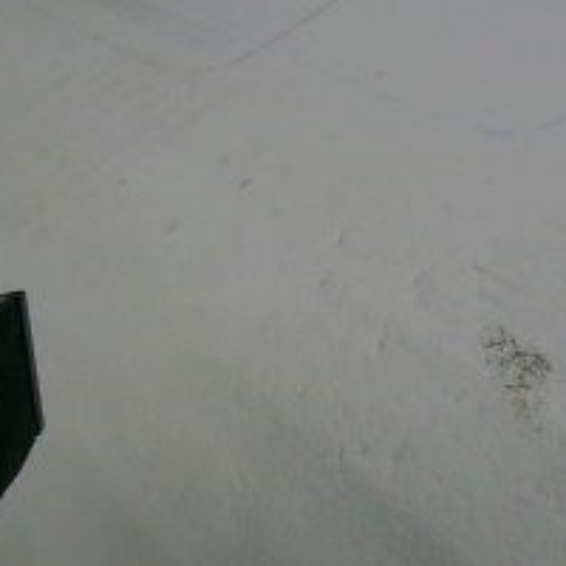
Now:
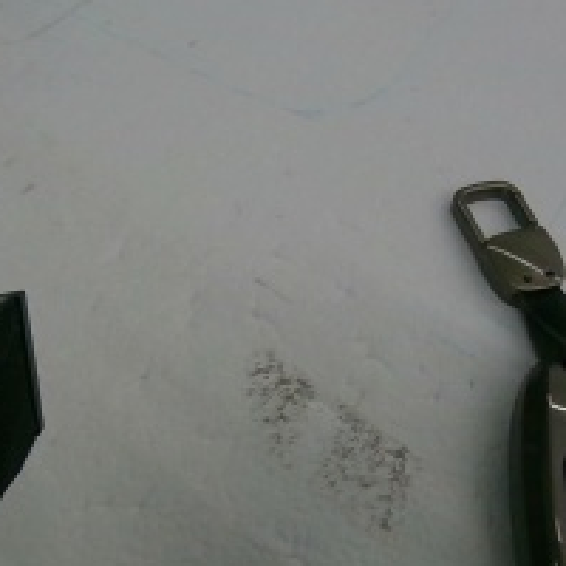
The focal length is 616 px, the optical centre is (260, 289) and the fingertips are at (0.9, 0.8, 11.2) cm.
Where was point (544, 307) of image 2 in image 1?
out of view
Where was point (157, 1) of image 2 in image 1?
[340, 40]
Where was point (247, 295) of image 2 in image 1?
[469, 279]
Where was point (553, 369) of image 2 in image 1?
out of view
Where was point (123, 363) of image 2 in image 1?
[358, 331]
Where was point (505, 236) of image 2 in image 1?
out of view
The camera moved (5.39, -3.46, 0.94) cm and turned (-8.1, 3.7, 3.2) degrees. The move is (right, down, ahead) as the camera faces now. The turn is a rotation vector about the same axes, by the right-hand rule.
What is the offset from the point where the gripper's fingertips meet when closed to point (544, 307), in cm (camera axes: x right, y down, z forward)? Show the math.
Same point in image 1: out of view, so can't triangulate
Estimated depth ≈ 16.4 cm
Right of the camera = (x − centre x) × depth ÷ focal length = (544 − 260) × 16.4 ÷ 616 = 7.6 cm
Down from the camera = (y − centre y) × depth ÷ focal length = (307 − 289) × 16.4 ÷ 616 = 0.5 cm
From the fingertips = (right, down, depth) − fingertips = (7.6, 0.5, 16.4) − (0.9, 0.8, 11.2) = (6.7, -0.3, 5.2) cm
Between the fingers? no
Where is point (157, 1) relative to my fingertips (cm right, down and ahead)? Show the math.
Same point in image 1: (340, 40)
Lens distortion: small
Without the rotation = (340, 40) rotated by (8.1, -3.7, -3.2) degrees = (287, -70)
Parallax in x = 287 − 157 = 130 px
Pixels from centre = 287 − 260 = 27 px
Depth = (focal length × move right − pixels from centre × move ahead) ÷ parallax = (616 × 5.39 − 27 × 0.94) ÷ 130 = (3320.24 − 25.38) ÷ 130 = 3294.86 ÷ 130 = 25.3 cm
Right of the camera = (x − centre x) × depth ÷ focal length = (157 − 260) × 25.3 ÷ 616 = -4.2 cm
Down from the camera = (y − centre y) × depth ÷ focal length = (1 − 289) × 25.3 ÷ 616 = -11.8 cm
From the fingertips = (right, down, depth) − fingertips = (-4.2, -11.8, 25.3) − (0.9, 0.8, 11.2) = (-5.1, -12.6, 14.1) cm
Between the fingers? no
